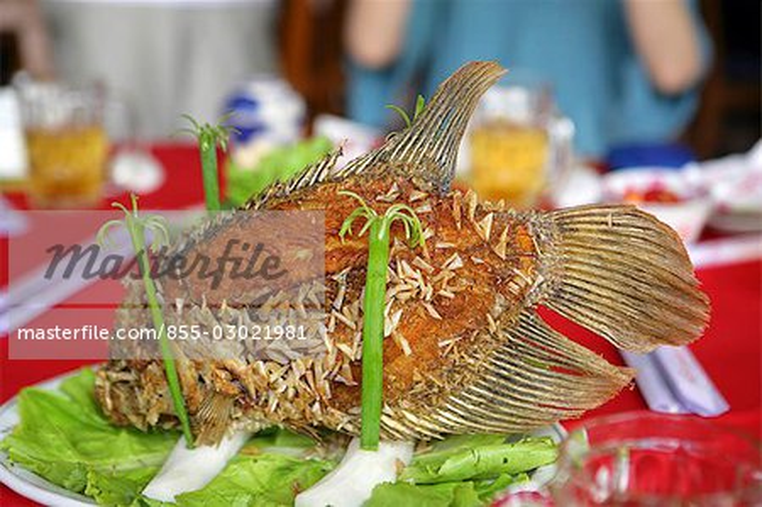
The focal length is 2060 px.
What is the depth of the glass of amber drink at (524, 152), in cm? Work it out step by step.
Edges: (517, 83), (517, 206)
Physical size ≈ 10.6 cm
Apparent size = 206 - 83 = 123 px
Depth = focal length · physical size / apparent size = 2060 · 10.6 / 123 = 177.5 cm
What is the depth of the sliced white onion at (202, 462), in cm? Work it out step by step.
Edges: (143, 494), (250, 434)
Physical size ≈ 6.3 cm
Apparent size = √((250 - 143)² + (494 - 434)²) = 123 px
Depth = focal length · physical size / apparent size = 2060 · 6.3 / 123 = 105.5 cm
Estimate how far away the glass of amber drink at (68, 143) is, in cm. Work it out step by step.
Edges: (59, 83), (72, 206)
Physical size ≈ 10.7 cm
Apparent size = √((72 - 59)² + (206 - 83)²) = 124 px
Depth = focal length · physical size / apparent size = 2060 · 10.7 / 124 = 177.8 cm
